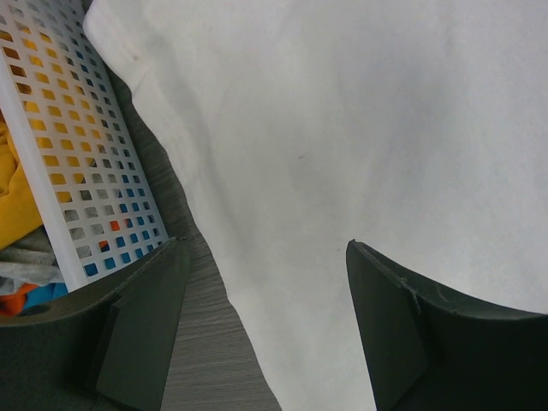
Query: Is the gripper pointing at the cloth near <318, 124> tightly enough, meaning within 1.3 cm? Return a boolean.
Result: False
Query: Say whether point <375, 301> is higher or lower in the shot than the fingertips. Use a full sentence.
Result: In the shot, point <375, 301> appears lower than the fingertips.
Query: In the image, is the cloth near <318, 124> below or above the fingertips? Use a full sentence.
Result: The cloth near <318, 124> appears above the fingertips in the image.
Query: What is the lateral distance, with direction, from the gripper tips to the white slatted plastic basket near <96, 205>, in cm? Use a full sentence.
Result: The arm's lateral step to align the jaws with the white slatted plastic basket near <96, 205> is 10.2 cm to the left.
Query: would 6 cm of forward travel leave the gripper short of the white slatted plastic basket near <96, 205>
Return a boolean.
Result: False
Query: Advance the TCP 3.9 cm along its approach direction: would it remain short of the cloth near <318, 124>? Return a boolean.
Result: True
